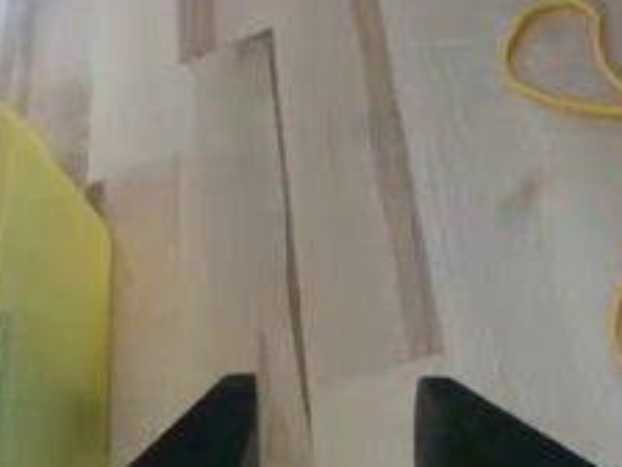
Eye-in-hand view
Of the bin at column 43, row 279 and point column 173, row 18, the camera is closer to the bin at column 43, row 279.
Between point column 279, row 451 and point column 54, row 6, the one lying at greater depth is point column 54, row 6.
Between point column 562, row 287 and point column 198, row 309, the one lying at greater depth is point column 198, row 309.
The distance from the camera to point column 442, row 207 is 29 cm.
The straight-line distance between point column 54, row 6 and point column 279, row 451 is 27 cm.
Looking through the camera, point column 56, row 309 is about 29 cm away.
